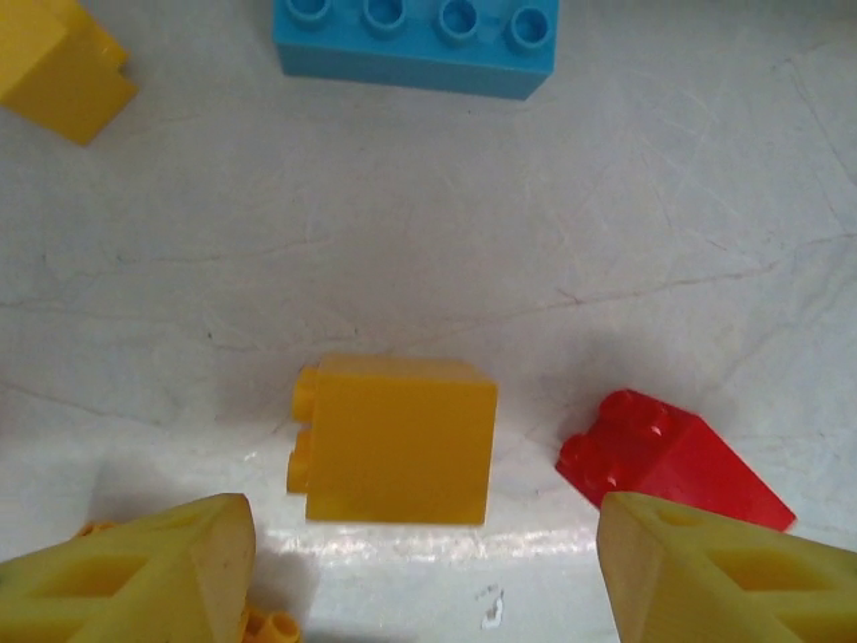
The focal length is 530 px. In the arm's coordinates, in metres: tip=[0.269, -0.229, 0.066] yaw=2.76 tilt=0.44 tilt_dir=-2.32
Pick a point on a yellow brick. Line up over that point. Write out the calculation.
Yellow brick: pixel (394, 449)
Where the gripper would land: (410, 487)
Gap right in the picture ~ -0.003 m
Gap up in the picture ~ 0.008 m
Picture right, in the arm's axes = (cos(yaw), sin(yaw)) = (cos(2.76), sin(2.76)) = (-0.928, 0.372)
Picture up, in the arm's axes = (-sin(yaw), cos(yaw)) = (-0.372, -0.928)
Move = gap right * picture right + gap up * picture up = -0.003 * (-0.928, 0.372) + 0.008 * (-0.372, -0.928) = (0.000, -0.009) m
Goal = tip + move = (0.269, -0.229) + (0.000, -0.009) = (0.269, -0.238) m
Length of the move = sqrt(0.000**2 + (-0.009)**2) = 0.009 m
Lined up to begin with (within 0.02 m)? 0.009 < 0.02, so yes
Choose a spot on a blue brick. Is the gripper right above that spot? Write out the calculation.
Blue brick: pixel (489, 47)
Where the gripper would land: (410, 487)
Gap right in the picture ~ 0.020 m
Gap up in the picture ~ 0.095 m
Picture right, in the arm's axes = (cos(yaw), sin(yaw)) = (cos(2.76), sin(2.76)) = (-0.928, 0.372)
Picture up, in the arm's axes = (-sin(yaw), cos(yaw)) = (-0.372, -0.928)
Move = gap right * picture right + gap up * picture up = 0.020 * (-0.928, 0.372) + 0.095 * (-0.372, -0.928) = (-0.054, -0.081) m
Goal = tip + move = (0.269, -0.229) + (-0.054, -0.081) = (0.215, -0.310) m
Length of the move = sqrt((-0.054)**2 + (-0.081)**2) = 0.097 m
Lined up (within 0.02 m)? 0.097 >= 0.02, so no
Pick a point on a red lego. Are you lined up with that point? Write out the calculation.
Red lego: pixel (650, 448)
Where the gripper would land: (410, 487)
Gap right in the picture ~ 0.058 m
Gap up in the picture ~ 0.004 m
Picture right, in the arm's axes = (cos(yaw), sin(yaw)) = (cos(2.76), sin(2.76)) = (-0.928, 0.372)
Picture up, in the arm's axes = (-sin(yaw), cos(yaw)) = (-0.372, -0.928)
Move = gap right * picture right + gap up * picture up = 0.058 * (-0.928, 0.372) + 0.004 * (-0.372, -0.928) = (-0.055, 0.018) m
Goal = tip + move = (0.269, -0.229) + (-0.055, 0.018) = (0.214, -0.211) m
Length of the move = sqrt((-0.055)**2 + 0.018**2) = 0.058 m
Lined up (within 0.02 m)? 0.058 >= 0.02, so no
